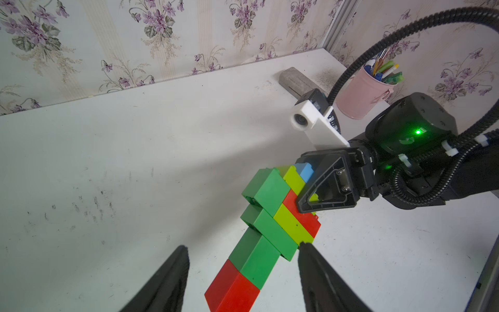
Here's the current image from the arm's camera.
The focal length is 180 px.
Q: Right or left: which way to slide the gripper toward the small blue brick located at [304, 168]?
A: right
Q: How much more forward travel do the fingers need to be level with the small blue brick located at [304, 168]?
A: ~11.2 cm
Q: Sideways distance, fingertips to the dark green brick located at [266, 192]?
A: right by 1.9 cm
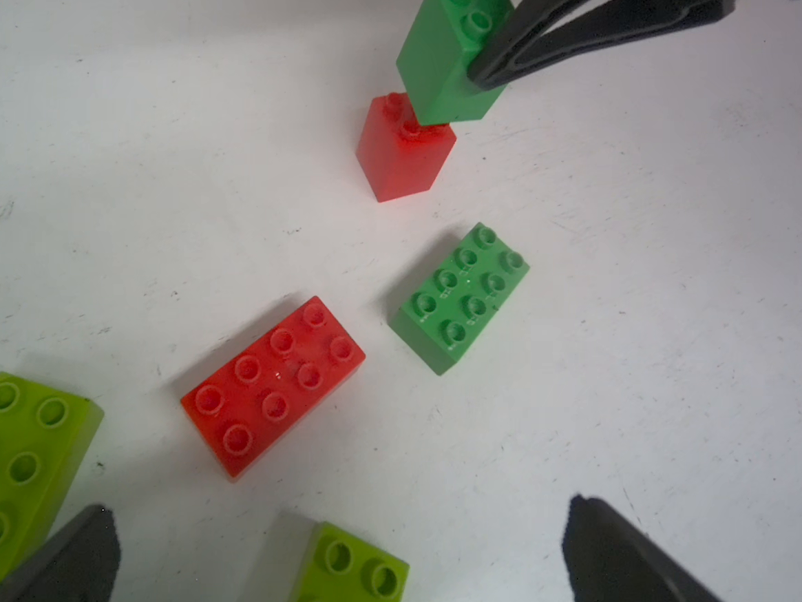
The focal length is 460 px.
Q: Right or left: which way to slide the gripper toward the green toy brick located at [448, 310]?
A: right
Q: How much more forward travel do the fingers need to be level with the green toy brick located at [448, 310]?
A: ~10.5 cm
